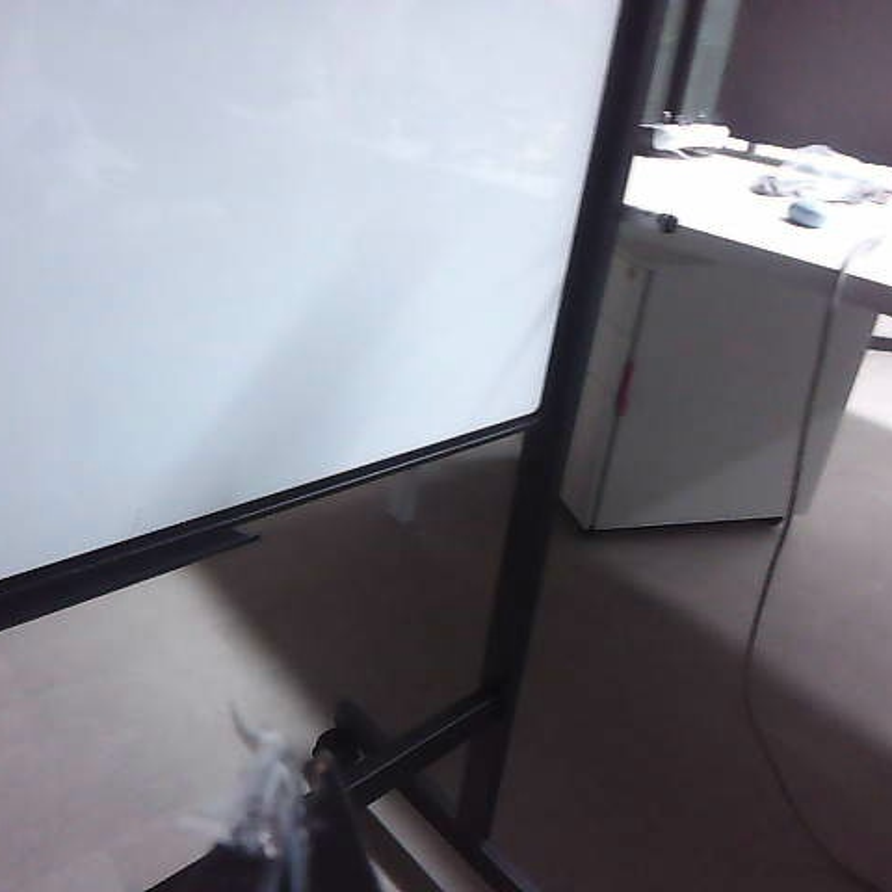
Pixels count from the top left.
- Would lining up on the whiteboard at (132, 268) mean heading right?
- nope
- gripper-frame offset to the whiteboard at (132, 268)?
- 12.6 centimetres left, 5.4 centimetres down and 37.0 centimetres forward
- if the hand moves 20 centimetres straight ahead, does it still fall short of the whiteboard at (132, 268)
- yep
